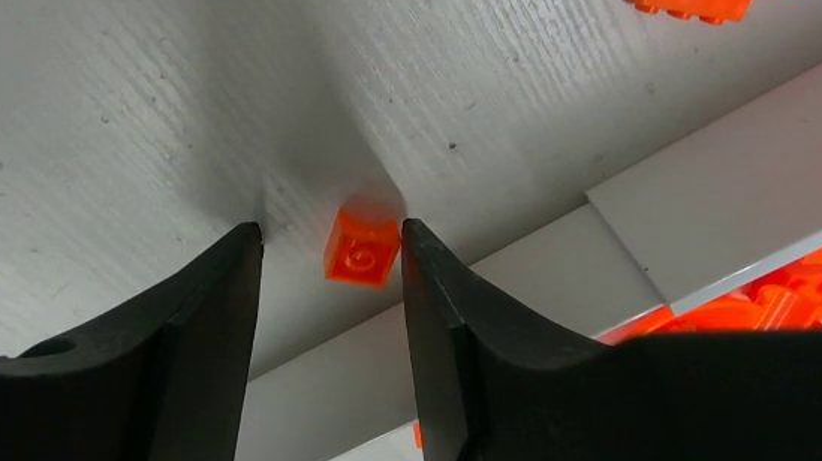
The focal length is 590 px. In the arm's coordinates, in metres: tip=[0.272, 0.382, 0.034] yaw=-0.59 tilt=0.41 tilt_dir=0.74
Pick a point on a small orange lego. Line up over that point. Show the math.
Small orange lego: pixel (364, 238)
Going straight down, the gripper lands at: (330, 228)
Gap right in the image ≈ 0.008 m
Gap up in the image ≈ -0.002 m
Image right, in the arm's axes = (cos(yaw), sin(yaw)) = (cos(-0.59), sin(-0.59)) = (0.831, -0.556)
Image up, in the arm's axes = (-sin(yaw), cos(yaw)) = (0.556, 0.831)
Move = gap right · image right + gap up · image up = 0.008 · (0.831, -0.556) + (-0.002) · (0.556, 0.831) = (0.006, -0.006) m
New position = tip + move = (0.272, 0.382) + (0.006, -0.006) = (0.278, 0.376) m
Length of the move = √(0.006² + (-0.006)²) = 0.008 m
Lined up before moving (within 0.02 m)? 0.008 < 0.02, so yes
